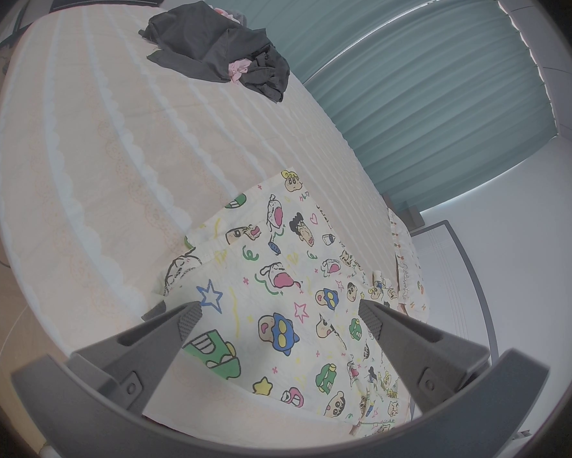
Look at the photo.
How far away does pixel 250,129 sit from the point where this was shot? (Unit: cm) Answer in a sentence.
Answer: The estimated depth of pixel 250,129 from the camera is 28.5 cm.
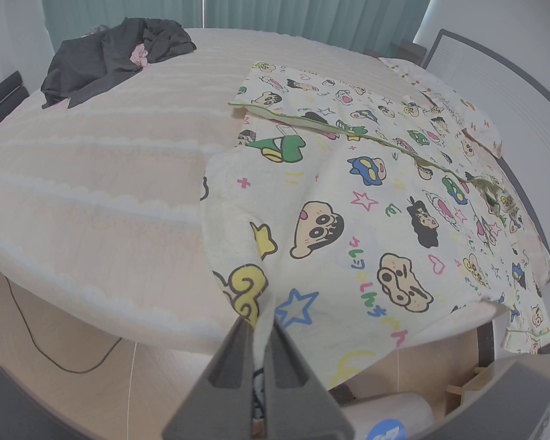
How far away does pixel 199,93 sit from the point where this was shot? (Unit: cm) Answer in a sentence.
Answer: The estimated depth of pixel 199,93 from the camera is 23.4 cm.
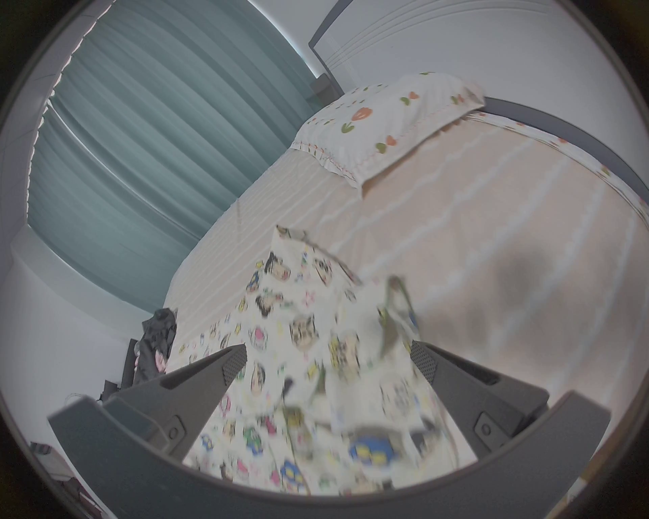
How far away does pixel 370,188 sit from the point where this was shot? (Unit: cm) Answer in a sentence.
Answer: The estimated depth of pixel 370,188 from the camera is 31.2 cm.
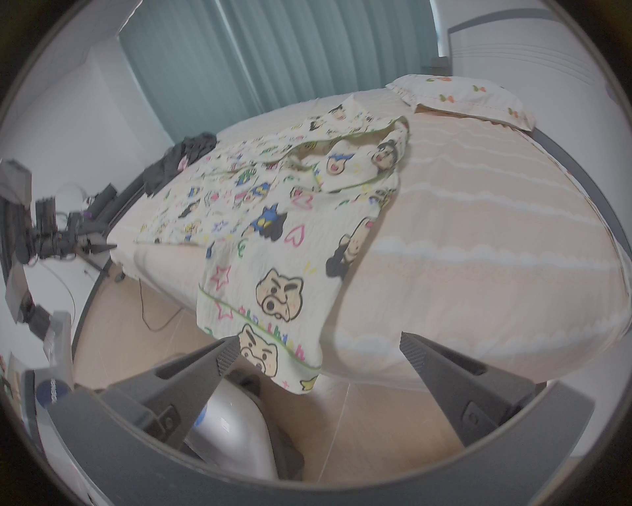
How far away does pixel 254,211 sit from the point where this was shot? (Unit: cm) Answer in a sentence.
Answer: The estimated depth of pixel 254,211 from the camera is 20.3 cm.
